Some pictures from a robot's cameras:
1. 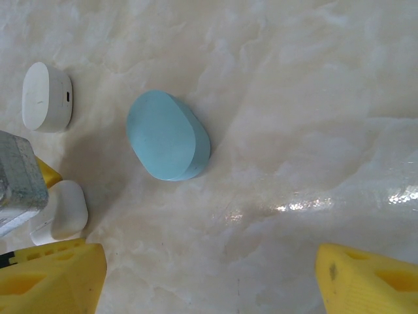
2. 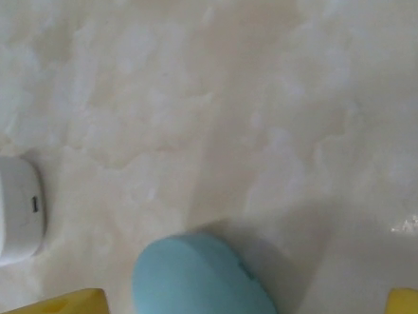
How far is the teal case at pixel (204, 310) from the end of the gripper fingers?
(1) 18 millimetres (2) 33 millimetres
(2) 33 millimetres
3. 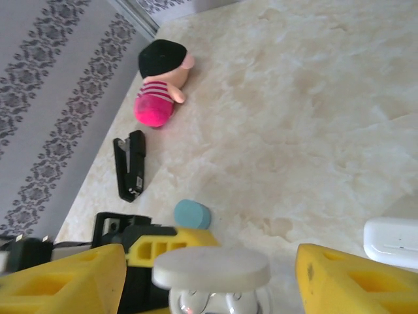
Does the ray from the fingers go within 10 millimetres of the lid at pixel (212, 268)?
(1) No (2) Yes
(1) No
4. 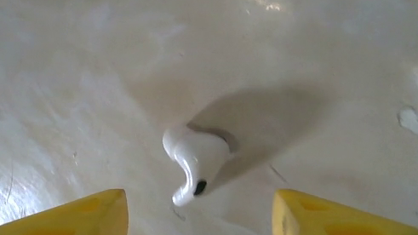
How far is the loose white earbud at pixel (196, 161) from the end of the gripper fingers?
16 millimetres.
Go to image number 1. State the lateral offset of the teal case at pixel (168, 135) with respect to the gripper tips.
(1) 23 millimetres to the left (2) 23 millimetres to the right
(1) 23 millimetres to the left
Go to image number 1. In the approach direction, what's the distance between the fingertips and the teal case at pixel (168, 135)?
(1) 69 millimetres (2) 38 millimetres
(1) 69 millimetres
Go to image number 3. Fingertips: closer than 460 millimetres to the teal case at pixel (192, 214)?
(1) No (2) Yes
(2) Yes
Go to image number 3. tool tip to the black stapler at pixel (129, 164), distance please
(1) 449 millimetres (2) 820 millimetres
(1) 449 millimetres
